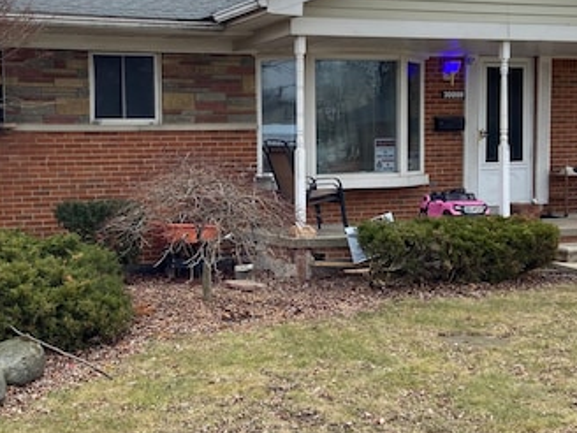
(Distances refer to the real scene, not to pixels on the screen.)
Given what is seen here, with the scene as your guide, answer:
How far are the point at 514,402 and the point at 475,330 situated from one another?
181 cm

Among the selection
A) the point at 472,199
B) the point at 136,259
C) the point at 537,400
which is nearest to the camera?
the point at 537,400

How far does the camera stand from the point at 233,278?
8930 mm

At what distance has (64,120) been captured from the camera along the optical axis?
9260 millimetres

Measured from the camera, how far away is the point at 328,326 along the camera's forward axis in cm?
682

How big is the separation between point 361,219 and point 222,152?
207cm

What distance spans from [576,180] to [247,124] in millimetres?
5088

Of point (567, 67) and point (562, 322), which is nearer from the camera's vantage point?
point (562, 322)

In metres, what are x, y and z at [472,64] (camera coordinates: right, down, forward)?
(2.48, -2.07, 11.55)

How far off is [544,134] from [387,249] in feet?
16.5

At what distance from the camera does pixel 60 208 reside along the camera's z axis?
28.7 feet

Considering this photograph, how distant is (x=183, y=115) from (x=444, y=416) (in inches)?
240

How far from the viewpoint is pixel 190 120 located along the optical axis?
994 centimetres

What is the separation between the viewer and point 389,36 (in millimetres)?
9322

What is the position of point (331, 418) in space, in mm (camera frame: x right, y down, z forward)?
(235, 1122, 4625)

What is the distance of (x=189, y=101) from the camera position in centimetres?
991

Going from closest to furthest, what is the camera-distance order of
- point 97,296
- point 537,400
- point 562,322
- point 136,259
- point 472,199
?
point 537,400 → point 97,296 → point 562,322 → point 136,259 → point 472,199

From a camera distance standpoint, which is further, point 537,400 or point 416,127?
point 416,127

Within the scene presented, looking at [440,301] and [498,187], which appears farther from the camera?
[498,187]

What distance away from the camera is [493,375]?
5.49m

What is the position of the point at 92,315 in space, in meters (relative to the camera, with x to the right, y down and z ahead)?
(-1.41, 0.71, 5.80)

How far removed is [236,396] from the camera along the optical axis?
4969 millimetres

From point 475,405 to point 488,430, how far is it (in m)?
0.41
